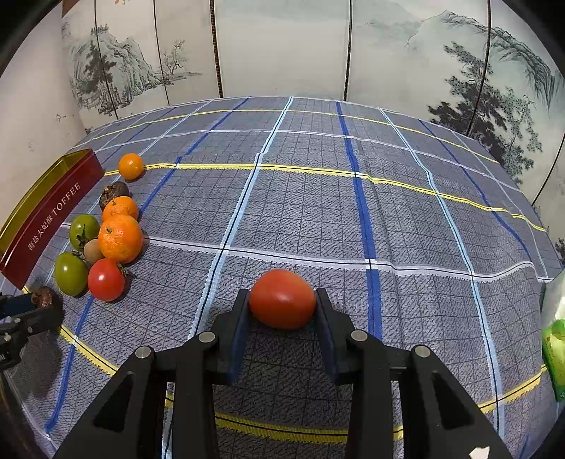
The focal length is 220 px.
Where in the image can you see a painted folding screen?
[282, 46]

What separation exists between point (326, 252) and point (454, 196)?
192 mm

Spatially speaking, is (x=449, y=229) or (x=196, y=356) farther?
(x=449, y=229)

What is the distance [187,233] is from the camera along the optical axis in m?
0.165

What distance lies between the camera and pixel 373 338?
73mm

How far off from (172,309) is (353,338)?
4.32 inches

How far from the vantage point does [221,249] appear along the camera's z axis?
6.07 inches

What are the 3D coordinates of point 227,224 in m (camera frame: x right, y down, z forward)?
(-0.042, -0.012, 0.169)

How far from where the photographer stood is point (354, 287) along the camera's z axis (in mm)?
132

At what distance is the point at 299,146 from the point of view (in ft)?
0.826

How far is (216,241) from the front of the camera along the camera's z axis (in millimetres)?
159

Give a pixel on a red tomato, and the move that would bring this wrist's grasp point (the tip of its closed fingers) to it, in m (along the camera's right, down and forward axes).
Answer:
(282, 299), offset (0.000, -0.008, -0.029)

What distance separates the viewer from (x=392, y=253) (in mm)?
146

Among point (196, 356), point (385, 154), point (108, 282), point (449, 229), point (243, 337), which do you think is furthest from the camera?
point (385, 154)

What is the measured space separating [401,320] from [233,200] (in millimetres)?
163

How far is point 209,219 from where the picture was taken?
0.174m

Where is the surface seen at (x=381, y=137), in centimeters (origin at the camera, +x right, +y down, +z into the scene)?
(15.6, -15.8, 28.3)

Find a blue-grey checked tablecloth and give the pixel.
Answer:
(317,212)

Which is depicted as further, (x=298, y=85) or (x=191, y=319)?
(x=298, y=85)

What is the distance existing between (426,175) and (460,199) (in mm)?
55
